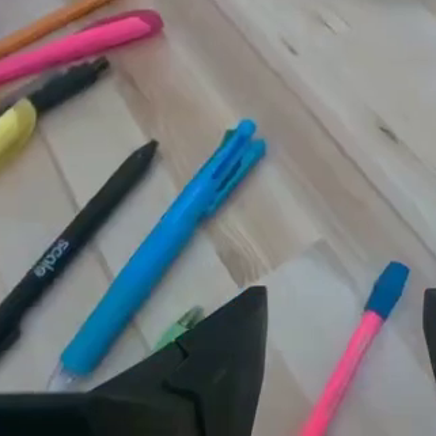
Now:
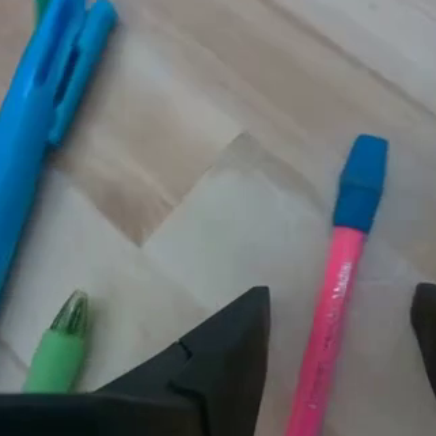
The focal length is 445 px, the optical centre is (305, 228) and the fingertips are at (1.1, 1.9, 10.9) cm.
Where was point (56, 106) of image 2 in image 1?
[217, 193]
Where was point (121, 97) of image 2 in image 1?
[253, 195]
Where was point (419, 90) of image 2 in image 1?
[433, 245]
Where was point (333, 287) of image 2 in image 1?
[355, 348]
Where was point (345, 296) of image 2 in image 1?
[361, 356]
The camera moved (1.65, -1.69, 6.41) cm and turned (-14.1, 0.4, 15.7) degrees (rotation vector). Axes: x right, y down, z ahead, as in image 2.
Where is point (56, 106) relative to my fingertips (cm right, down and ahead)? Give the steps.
Match in image 1: (217, 193)
Lens distortion: small
Without the rotation = (217, 193) rotated by (14.1, -0.4, -15.7) degrees = (188, 107)
Disparity in x = 188 - 56 = 132 px
Pixels from centre = 188 - 305 = -117 px
Depth = (focal length · move right - pixels from centre · move ahead) / disparity = (445 · 1.65 - (-117) · 6.41) / 132 = (734.25 - (-749.97)) / 132 = 1484.22 / 132 = 11.2 cm
Right of the camera = (x - centre x) · depth / focal length = (56 - 305) · 11.2 / 445 = -6.3 cm
Down from the camera = (y - centre y) · depth / focal length = (106 - 228) · 11.2 / 445 = -3.1 cm
Offset = (right, down, depth) - fingertips = (-6.3, -3.1, 11.2) - (1.1, 1.9, 10.9) = (-7.4, -5.0, 0.3) cm
If I closed now, would that point be between the fingertips? no
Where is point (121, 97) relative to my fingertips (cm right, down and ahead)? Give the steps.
Match in image 1: (253, 195)
Lens distortion: small
Without the rotation = (253, 195) rotated by (14.1, -0.4, -15.7) degrees = (225, 99)
Disparity in x = 225 - 121 = 104 px
Pixels from centre = 225 - 305 = -80 px
Depth = (focal length · move right - pixels from centre · move ahead) / disparity = (445 · 1.65 - (-80) · 6.41) / 104 = (734.25 - (-512.8)) / 104 = 1247.05 / 104 = 12.0 cm
Right of the camera = (x - centre x) · depth / focal length = (121 - 305) · 12.0 / 445 = -5.0 cm
Down from the camera = (y - centre y) · depth / focal length = (97 - 228) · 12.0 / 445 = -3.5 cm
Offset = (right, down, depth) - fingertips = (-5.0, -3.5, 12.0) - (1.1, 1.9, 10.9) = (-6.1, -5.4, 1.1) cm
If I closed now, would that point be between the fingertips? no
